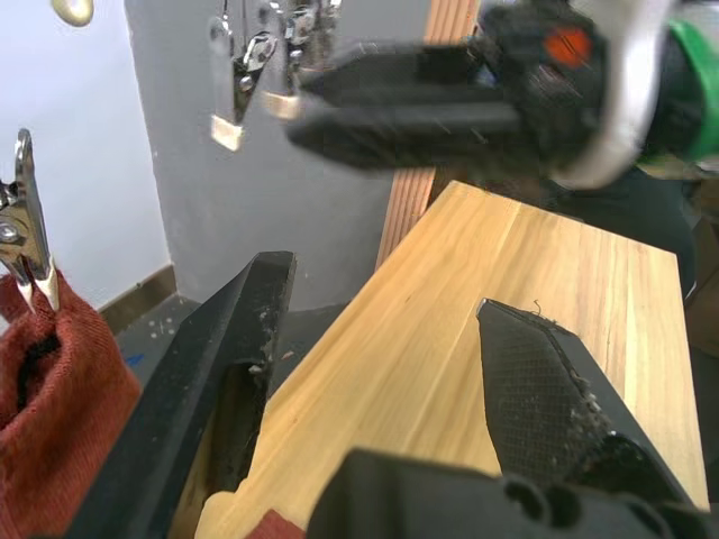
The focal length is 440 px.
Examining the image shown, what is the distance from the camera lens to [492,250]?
43.4cm

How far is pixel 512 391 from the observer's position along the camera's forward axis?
8.3 cm

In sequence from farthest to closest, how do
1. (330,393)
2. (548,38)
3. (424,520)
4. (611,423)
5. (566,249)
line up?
(566,249)
(330,393)
(548,38)
(611,423)
(424,520)

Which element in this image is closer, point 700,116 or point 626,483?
point 626,483

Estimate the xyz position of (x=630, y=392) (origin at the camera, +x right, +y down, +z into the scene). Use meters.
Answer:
(0.201, 0.091, 0.321)

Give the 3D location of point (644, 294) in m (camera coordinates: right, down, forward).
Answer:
(0.256, 0.023, 0.390)

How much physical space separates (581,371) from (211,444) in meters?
0.058

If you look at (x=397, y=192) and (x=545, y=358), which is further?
(x=397, y=192)

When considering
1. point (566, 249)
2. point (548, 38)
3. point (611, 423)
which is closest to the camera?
point (611, 423)

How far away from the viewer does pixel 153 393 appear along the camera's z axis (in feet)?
0.194

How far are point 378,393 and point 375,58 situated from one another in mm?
235

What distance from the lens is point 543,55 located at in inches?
4.92

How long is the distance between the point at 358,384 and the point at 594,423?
0.894ft

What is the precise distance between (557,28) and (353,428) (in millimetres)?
255

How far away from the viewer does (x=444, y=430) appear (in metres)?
0.289

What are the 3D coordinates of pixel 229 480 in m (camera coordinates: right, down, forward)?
(-0.020, 0.033, 0.069)

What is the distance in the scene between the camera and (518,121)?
0.429 feet

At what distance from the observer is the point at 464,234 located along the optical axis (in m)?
0.457

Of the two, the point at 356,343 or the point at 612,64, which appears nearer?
the point at 612,64

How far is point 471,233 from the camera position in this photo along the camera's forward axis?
459 mm

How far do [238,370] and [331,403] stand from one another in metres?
0.265

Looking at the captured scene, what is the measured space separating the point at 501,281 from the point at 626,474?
354 mm

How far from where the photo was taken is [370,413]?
12.01 inches
